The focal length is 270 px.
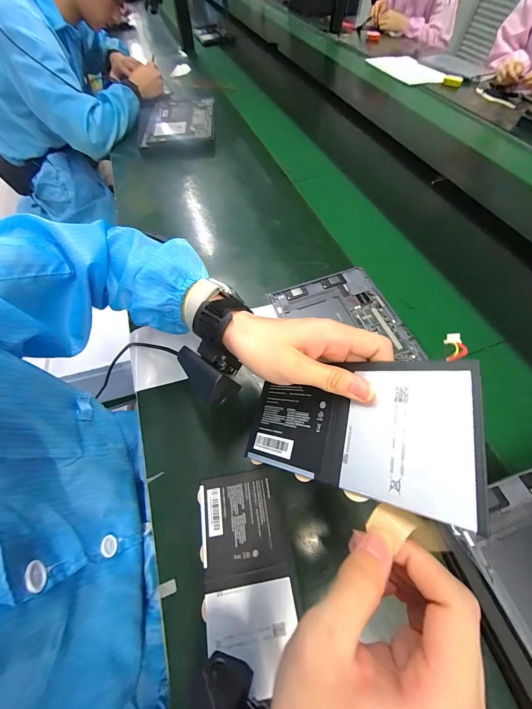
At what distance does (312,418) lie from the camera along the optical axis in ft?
0.733

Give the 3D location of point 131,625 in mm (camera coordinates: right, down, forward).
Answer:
(-137, 270, 300)

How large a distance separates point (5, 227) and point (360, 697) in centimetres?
44.2

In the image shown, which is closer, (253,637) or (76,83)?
(253,637)

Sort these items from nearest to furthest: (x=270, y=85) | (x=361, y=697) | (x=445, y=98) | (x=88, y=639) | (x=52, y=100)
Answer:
(x=361, y=697) → (x=88, y=639) → (x=52, y=100) → (x=445, y=98) → (x=270, y=85)

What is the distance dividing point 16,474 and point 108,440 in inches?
3.46

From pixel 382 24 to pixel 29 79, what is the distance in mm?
1629

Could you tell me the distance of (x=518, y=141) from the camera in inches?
28.35

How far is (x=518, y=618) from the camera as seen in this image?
0.811ft

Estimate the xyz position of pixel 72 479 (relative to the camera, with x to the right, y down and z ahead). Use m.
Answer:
(-0.193, 0.122, 0.281)

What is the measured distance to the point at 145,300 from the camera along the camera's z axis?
25.6cm

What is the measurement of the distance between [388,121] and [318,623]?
4.518ft

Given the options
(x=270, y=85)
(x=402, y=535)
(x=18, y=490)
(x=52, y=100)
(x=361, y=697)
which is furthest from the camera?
(x=270, y=85)

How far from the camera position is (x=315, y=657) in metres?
0.133

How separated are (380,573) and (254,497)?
18.5 cm

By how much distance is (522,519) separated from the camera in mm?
280

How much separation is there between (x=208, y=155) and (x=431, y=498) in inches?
31.79

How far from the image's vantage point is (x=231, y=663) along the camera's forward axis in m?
0.208

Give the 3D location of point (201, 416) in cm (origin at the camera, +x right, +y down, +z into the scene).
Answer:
(-8.4, 7.7, 36.3)

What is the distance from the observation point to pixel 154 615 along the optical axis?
13.39 inches

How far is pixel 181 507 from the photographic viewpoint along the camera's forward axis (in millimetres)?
315

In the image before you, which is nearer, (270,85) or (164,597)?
(164,597)

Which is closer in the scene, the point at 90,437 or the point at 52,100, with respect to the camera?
the point at 90,437
